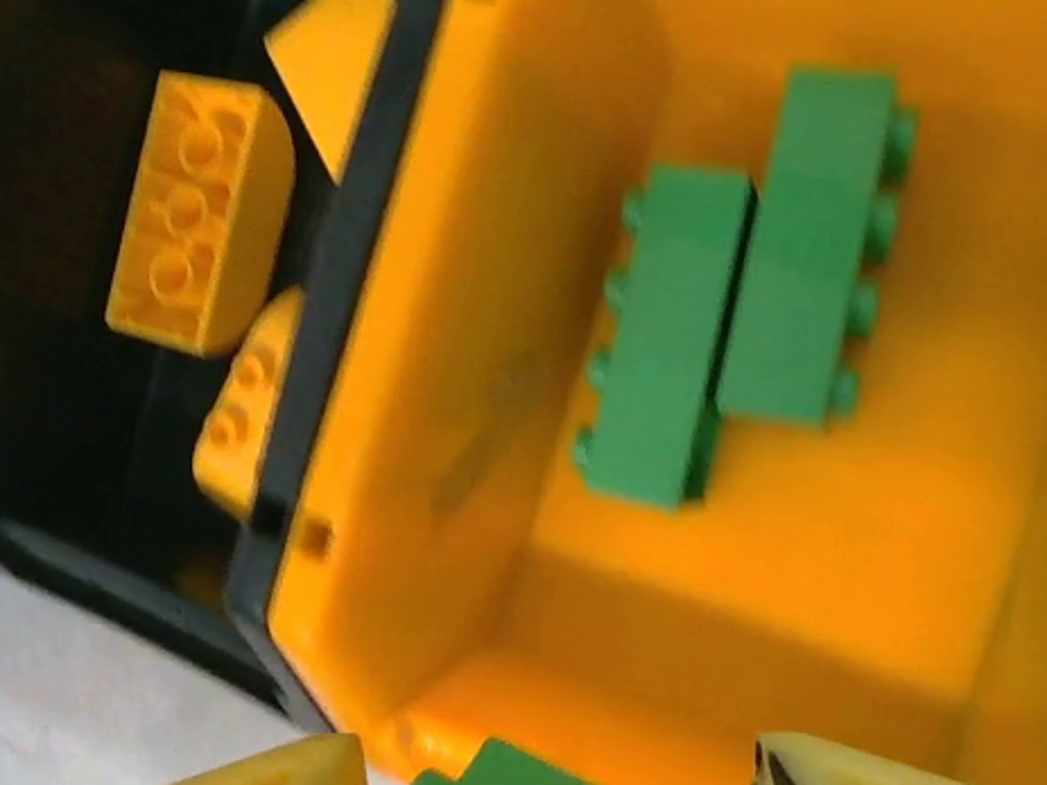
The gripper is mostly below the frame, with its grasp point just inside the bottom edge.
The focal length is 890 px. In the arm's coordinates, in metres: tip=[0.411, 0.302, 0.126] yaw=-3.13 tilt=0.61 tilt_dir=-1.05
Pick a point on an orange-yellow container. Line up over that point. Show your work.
Orange-yellow container: pixel (984, 580)
Spot straight below the gripper: (557, 781)
Error right in the picture ≈ 0.053 m
Error up in the picture ≈ 0.012 m
Picture right, in the arm's axes = (cos(yaw), sin(yaw)) = (cos(-3.13), sin(-3.13)) = (-1.000, -0.012)
Picture up, in the arm's axes = (-sin(yaw), cos(yaw)) = (0.012, -1.000)
Move = error right · picture right + error up · picture up = 0.053 · (-1.000, -0.012) + 0.012 · (0.012, -1.000) = (-0.053, -0.013) m
Target = tip + move = (0.411, 0.302) + (-0.053, -0.013) = (0.358, 0.289) m
Distance to move = √((-0.053)² + (-0.013)²) = 0.055 m
Lined up to begin with (within 0.02 m)? 0.055 ≥ 0.02, so no
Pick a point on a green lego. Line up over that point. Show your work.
Green lego: pixel (842, 143)
Spot straight below the gripper: (557, 781)
Error right in the picture ≈ 0.030 m
Error up in the picture ≈ 0.092 m
Picture right, in the arm's axes = (cos(yaw), sin(yaw)) = (cos(-3.13), sin(-3.13)) = (-1.000, -0.012)
Picture up, in the arm's axes = (-sin(yaw), cos(yaw)) = (0.012, -1.000)
Move = error right · picture right + error up · picture up = 0.030 · (-1.000, -0.012) + 0.092 · (0.012, -1.000) = (-0.029, -0.092) m
Target = tip + move = (0.411, 0.302) + (-0.029, -0.092) = (0.382, 0.210) m
Distance to move = √((-0.029)² + (-0.092)²) = 0.096 m
Lined up to begin with (within 0.02 m)? 0.096 ≥ 0.02, so no
